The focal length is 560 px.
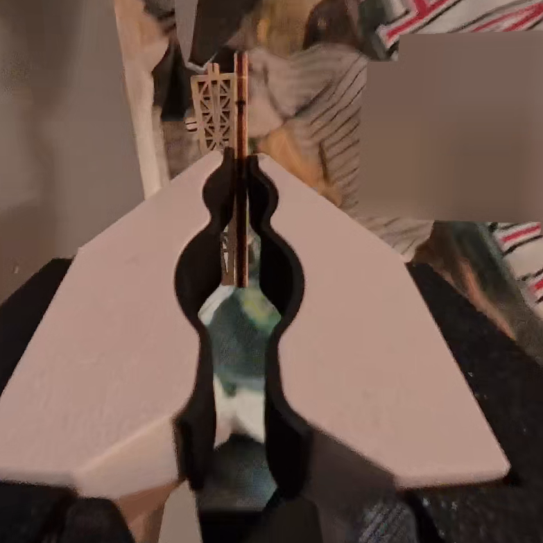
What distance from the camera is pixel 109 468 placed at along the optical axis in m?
0.07

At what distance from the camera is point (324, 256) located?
0.10m

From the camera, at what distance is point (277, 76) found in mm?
395

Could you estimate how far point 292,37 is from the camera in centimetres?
40.2

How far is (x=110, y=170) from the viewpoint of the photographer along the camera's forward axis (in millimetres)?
256

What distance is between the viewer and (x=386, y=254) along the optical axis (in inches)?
3.98

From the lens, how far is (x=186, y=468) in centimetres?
7.5
